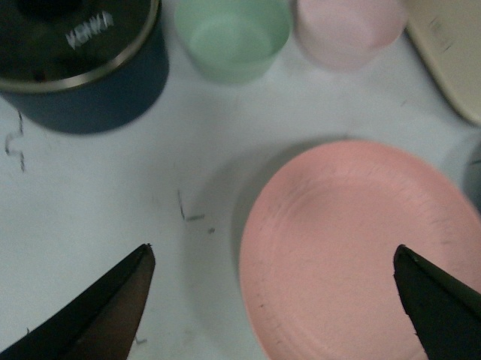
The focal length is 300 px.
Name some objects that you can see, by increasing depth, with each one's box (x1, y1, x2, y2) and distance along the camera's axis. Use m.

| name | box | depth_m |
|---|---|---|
| pink plate | [240, 141, 481, 360] | 0.269 |
| green cup | [174, 0, 292, 83] | 0.336 |
| pink cup | [296, 0, 407, 70] | 0.347 |

